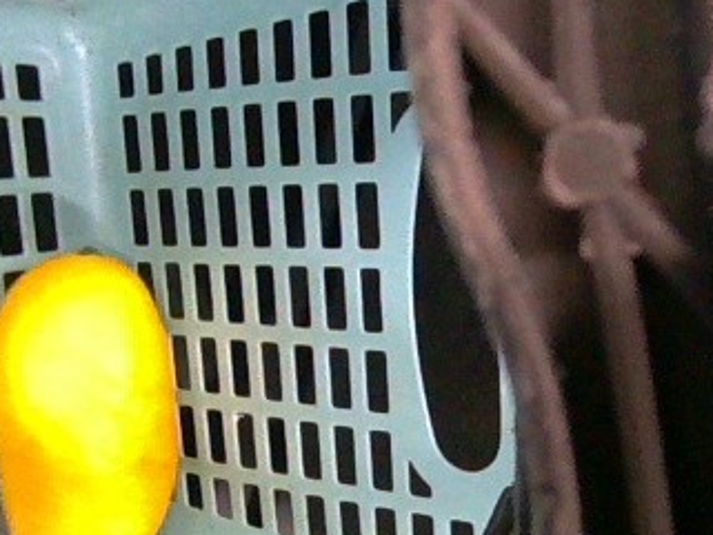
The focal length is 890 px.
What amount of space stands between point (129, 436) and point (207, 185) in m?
0.090

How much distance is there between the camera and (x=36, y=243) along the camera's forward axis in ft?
1.079

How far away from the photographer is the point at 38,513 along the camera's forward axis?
301 mm

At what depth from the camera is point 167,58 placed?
1.024 feet

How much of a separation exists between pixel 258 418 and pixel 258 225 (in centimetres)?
6.8

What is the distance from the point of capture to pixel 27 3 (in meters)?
0.315

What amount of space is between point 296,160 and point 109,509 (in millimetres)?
135

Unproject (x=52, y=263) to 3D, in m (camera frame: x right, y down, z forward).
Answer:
(-0.101, -0.001, 0.312)

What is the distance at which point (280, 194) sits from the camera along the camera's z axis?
29.1 centimetres

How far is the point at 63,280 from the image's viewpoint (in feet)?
1.003

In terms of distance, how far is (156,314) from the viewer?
330mm

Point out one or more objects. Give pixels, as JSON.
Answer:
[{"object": "basket handle", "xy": [416, 298]}]

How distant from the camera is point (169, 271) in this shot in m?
0.329

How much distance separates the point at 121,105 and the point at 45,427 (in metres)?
0.115

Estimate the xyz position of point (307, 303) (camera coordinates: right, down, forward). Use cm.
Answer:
(-1.5, 1.2, 29.3)
